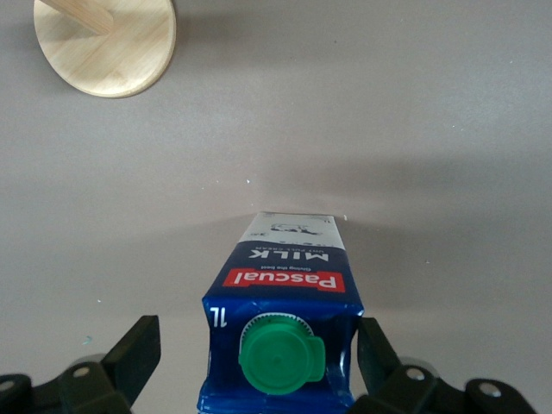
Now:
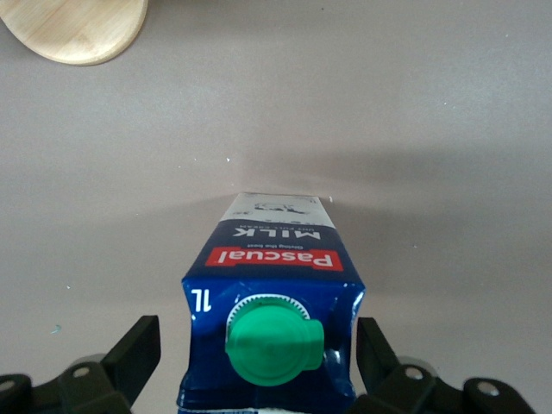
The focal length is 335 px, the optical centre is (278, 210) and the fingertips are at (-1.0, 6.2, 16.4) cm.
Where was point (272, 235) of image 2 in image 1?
[284, 257]
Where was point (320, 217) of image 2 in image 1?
[331, 238]
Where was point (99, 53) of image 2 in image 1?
[131, 87]
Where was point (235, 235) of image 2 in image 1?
[250, 256]
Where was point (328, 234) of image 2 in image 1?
[336, 255]
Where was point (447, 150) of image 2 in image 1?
[456, 170]
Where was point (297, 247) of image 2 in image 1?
[306, 269]
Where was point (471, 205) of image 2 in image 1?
[480, 222]
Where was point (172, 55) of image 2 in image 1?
[197, 87]
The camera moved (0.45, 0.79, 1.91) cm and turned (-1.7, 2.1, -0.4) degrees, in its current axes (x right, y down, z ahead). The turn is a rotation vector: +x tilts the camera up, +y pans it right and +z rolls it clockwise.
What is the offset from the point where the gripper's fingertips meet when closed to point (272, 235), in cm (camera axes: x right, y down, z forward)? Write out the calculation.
Match in image 1: (284, 257)
Lens distortion: small, but there's too little parallax to triangulate reliably
Estimated depth: about 17.9 cm
Right of the camera = (x - centre x) * depth / focal length = (272 - 278) * 17.9 / 335 = -0.3 cm
Down from the camera = (y - centre y) * depth / focal length = (235 - 210) * 17.9 / 335 = 1.3 cm
From the fingertips = (right, down, depth) - fingertips = (-0.3, 1.3, 17.9) - (-1.0, 6.2, 16.4) = (0.7, -4.9, 1.5) cm
Between the fingers? no
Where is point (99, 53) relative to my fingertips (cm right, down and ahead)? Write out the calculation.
Match in image 1: (131, 87)
Lens distortion: small
With the camera's turn undone = (131, 87) rotated by (1.7, -2.1, 0.4) degrees = (115, 72)
Parallax in y = 72 - 53 = 19 px
Pixels from centre = 72 - 210 = -138 px
Depth = (focal length * move down - pixels from centre * move ahead) / parallax = (335 * 0.79 - (-138) * 1.91) / 19 = (264.65 - (-263.58)) / 19 = 528.23 / 19 = 27.8 cm
Right of the camera: about -15.0 cm
Down from the camera: about -13.2 cm
From the fingertips = (right, down, depth) - fingertips = (-15.0, -13.2, 27.8) - (-1.0, 6.2, 16.4) = (-14.0, -19.4, 11.4) cm
Between the fingers? no
